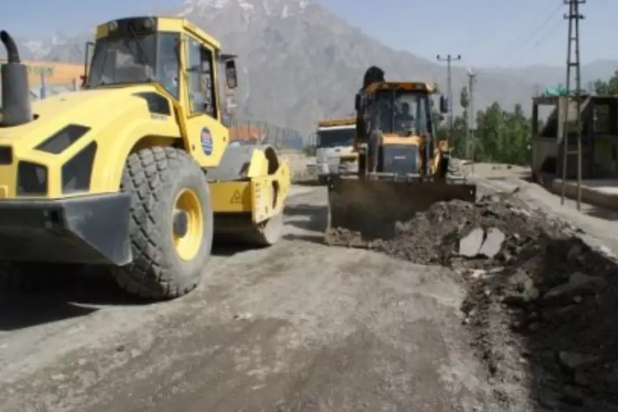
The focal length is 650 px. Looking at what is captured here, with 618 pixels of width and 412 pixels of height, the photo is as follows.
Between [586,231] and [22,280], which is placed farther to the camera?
[586,231]

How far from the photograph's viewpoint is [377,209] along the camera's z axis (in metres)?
10.9

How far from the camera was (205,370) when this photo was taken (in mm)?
4827

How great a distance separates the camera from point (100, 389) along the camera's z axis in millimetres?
4461

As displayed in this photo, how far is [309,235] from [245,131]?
1871 centimetres

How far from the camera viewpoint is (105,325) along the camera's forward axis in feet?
19.1

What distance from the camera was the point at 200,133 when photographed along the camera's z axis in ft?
25.3

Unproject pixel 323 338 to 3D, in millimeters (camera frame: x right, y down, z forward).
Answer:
(123, 1132, 5573)

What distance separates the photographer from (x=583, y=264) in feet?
23.2

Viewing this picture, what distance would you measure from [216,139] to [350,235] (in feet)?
10.2

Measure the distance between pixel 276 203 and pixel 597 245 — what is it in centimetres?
486

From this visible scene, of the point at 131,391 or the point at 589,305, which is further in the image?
the point at 589,305

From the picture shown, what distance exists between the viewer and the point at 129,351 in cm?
519

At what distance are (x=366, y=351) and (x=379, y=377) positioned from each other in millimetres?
556

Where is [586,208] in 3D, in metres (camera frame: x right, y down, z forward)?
(7.32, 0.08, 16.99)

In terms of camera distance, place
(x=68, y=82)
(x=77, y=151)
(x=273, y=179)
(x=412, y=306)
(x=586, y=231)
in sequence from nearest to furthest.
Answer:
(x=77, y=151) → (x=412, y=306) → (x=273, y=179) → (x=586, y=231) → (x=68, y=82)

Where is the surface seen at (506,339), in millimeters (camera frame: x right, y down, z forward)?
(1679, 1139, 5514)

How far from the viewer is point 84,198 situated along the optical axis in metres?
5.34

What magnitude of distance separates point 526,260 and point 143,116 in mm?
4871

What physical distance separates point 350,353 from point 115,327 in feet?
6.97

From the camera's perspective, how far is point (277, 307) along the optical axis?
6510 millimetres

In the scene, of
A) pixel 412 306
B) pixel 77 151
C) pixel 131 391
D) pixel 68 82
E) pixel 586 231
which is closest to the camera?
pixel 131 391

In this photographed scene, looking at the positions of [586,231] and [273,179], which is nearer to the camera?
[273,179]
